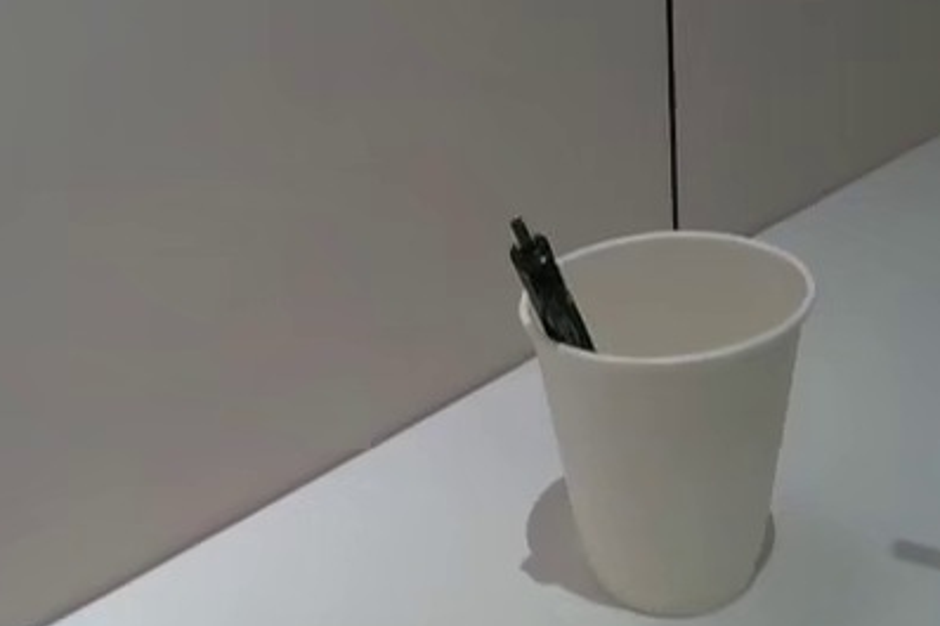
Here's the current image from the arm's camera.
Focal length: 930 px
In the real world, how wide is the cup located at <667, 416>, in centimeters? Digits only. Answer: 7.3
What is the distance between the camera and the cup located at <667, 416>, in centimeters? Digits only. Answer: 27.2
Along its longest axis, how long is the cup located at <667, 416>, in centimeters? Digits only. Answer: 12.9
